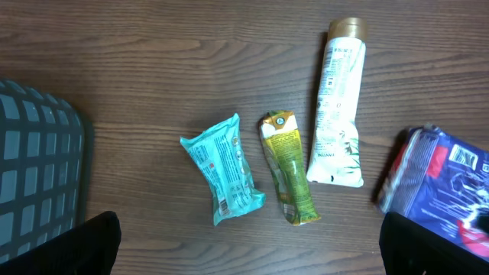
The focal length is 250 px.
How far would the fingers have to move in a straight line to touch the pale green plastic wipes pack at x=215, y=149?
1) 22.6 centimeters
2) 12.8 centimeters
1
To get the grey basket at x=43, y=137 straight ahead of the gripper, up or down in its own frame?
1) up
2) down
2
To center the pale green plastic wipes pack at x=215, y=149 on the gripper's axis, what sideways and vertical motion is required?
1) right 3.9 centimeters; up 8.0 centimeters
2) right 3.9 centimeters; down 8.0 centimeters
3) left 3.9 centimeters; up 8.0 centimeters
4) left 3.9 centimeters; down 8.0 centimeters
4
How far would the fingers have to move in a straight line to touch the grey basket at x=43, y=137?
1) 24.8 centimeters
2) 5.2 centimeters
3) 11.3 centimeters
1
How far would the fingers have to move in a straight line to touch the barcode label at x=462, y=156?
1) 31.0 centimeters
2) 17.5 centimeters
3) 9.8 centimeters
1
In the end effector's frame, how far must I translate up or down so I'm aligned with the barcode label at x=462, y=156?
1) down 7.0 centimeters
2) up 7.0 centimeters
1
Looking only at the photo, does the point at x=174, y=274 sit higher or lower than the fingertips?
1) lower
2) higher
1
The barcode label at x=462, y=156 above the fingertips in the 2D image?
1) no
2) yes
2
